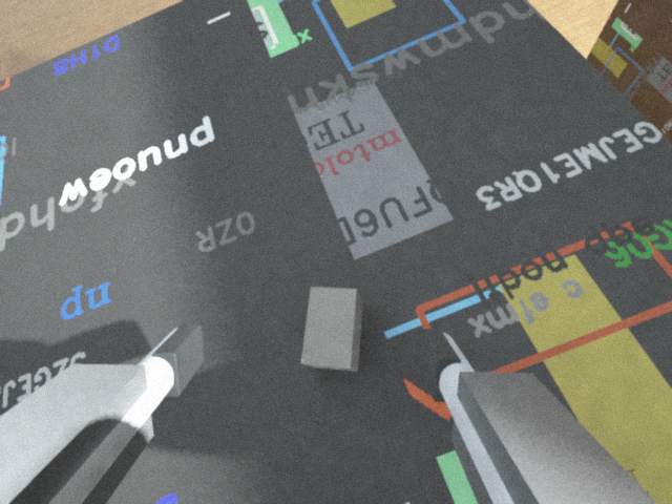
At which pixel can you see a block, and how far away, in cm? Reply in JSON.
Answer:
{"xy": [333, 329], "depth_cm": 14.9}

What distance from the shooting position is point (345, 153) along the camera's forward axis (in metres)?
0.21

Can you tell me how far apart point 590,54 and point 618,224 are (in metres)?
0.58

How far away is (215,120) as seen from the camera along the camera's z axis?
24.4cm

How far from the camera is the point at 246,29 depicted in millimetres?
274

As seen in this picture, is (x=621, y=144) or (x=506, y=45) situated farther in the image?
(x=506, y=45)

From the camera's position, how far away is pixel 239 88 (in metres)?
0.25

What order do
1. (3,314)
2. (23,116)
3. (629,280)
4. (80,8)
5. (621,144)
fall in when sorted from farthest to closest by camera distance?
(80,8), (23,116), (3,314), (621,144), (629,280)

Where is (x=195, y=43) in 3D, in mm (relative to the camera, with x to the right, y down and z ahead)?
(-114, -169, 280)

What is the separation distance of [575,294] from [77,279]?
0.910 feet

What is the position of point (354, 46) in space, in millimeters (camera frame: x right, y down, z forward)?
(13, -146, 245)

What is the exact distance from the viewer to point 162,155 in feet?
0.79

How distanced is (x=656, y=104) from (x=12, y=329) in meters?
0.76

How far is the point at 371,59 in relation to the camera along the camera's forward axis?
23.8 cm

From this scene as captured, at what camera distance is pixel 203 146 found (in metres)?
0.24

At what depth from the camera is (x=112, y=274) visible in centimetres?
21.1

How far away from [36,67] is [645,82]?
746 millimetres
